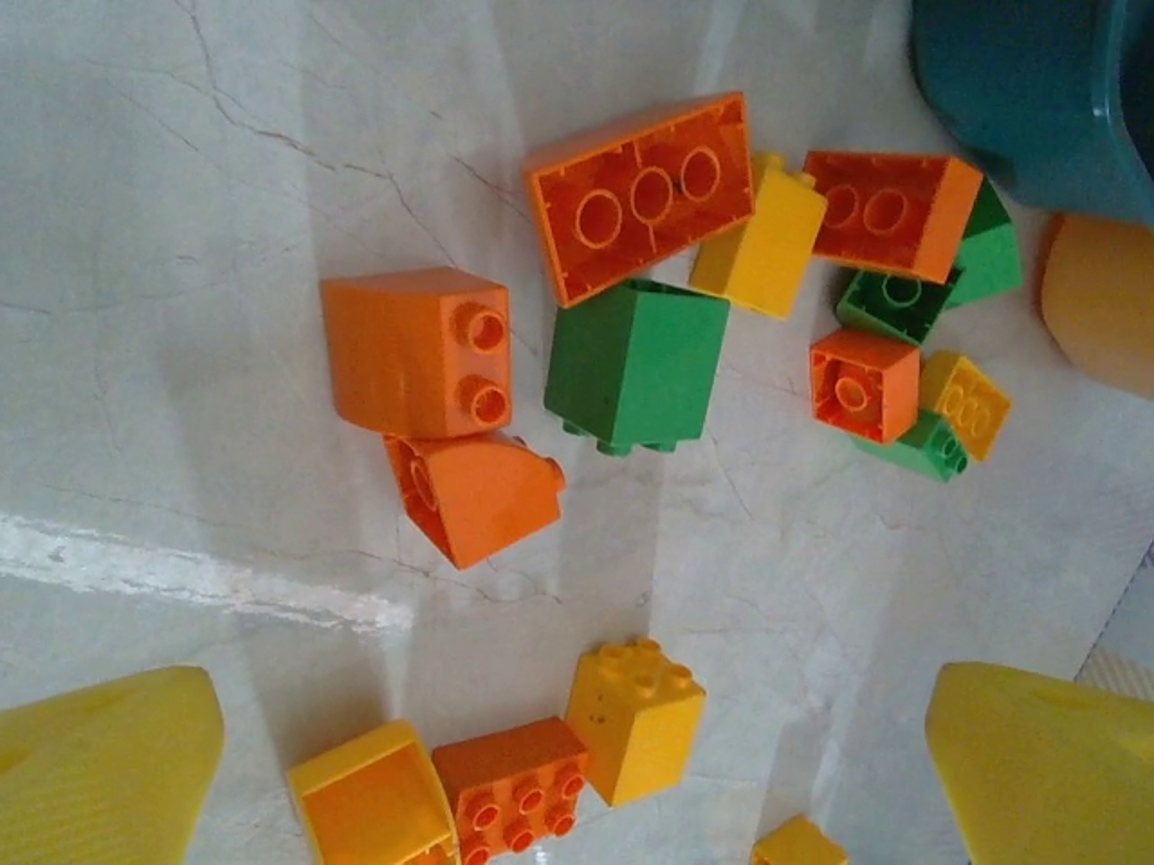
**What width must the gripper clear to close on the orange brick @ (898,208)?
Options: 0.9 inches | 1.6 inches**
1.6 inches

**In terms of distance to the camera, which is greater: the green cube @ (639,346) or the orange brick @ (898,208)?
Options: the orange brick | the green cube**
the orange brick

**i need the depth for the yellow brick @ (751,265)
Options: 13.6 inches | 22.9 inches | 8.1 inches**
8.1 inches

